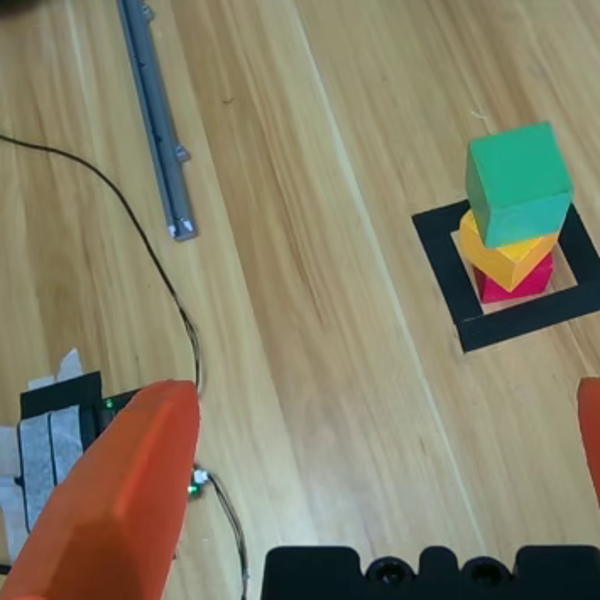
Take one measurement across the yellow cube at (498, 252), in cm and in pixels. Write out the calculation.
True size ~ 4.4 cm
Endpoints: (459, 242), (537, 263)
Size in the image = sqrt((537 - 459)**2 + (263 - 242)**2) = 81 px
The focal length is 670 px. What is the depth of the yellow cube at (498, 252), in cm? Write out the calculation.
Depth = focal length * true size / size in the image = 670 * 4.4 / 81 = 36.4 cm
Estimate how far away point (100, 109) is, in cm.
49.5
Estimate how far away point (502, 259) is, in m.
0.346
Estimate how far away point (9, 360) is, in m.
0.444
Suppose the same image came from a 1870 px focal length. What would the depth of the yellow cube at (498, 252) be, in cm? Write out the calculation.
Depth = focal length * true size / size in the image = 1870 * 4.4 / 81 = 101.6 cm
